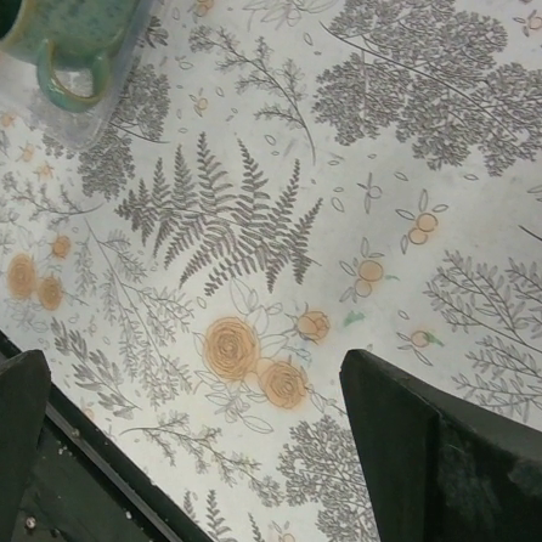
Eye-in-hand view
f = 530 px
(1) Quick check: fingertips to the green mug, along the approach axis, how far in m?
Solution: 0.265 meters
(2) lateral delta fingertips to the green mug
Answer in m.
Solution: left 0.085 meters
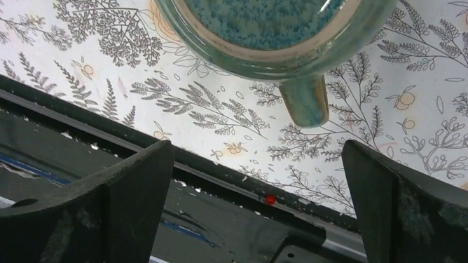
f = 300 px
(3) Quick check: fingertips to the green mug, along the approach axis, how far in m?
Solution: 0.015 meters
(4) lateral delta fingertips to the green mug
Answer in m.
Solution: right 0.007 meters
